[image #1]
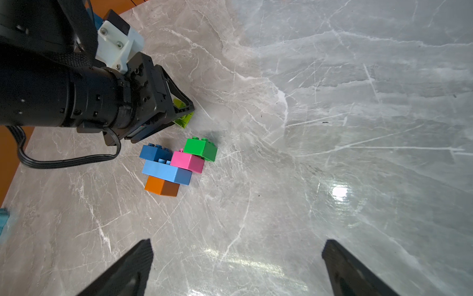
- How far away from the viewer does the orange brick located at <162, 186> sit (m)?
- 0.238 metres
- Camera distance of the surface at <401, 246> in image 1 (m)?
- 0.154 metres
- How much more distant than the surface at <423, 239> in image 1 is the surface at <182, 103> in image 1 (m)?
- 0.119 metres
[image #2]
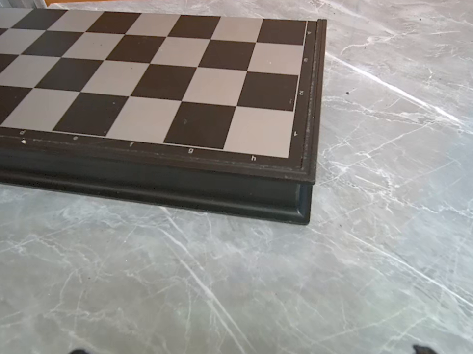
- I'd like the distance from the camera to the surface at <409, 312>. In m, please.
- 0.157 metres
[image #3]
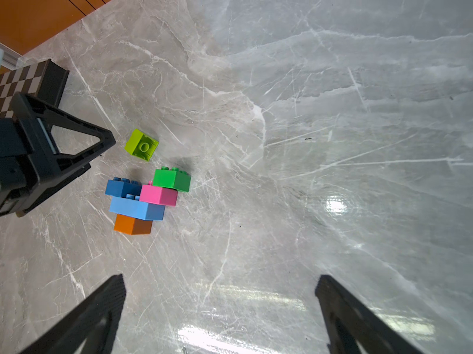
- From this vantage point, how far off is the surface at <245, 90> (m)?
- 0.252 metres
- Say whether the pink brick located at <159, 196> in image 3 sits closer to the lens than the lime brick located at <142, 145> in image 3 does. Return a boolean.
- true
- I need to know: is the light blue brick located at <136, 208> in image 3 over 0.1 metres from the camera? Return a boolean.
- true
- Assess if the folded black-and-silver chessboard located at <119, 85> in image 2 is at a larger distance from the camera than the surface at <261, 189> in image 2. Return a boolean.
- true
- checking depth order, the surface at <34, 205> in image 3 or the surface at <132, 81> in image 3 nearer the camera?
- the surface at <34, 205> in image 3
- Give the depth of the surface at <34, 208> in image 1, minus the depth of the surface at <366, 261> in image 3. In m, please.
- 0.224 metres
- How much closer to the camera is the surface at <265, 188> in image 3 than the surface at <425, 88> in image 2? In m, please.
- 0.040 metres
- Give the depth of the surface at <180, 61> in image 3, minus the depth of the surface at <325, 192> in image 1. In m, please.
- 0.113 metres
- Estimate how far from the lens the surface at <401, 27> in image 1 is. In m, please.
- 0.207 metres
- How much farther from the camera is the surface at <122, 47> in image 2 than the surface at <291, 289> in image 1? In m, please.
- 0.081 metres
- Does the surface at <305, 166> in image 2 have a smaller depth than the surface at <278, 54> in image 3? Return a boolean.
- true
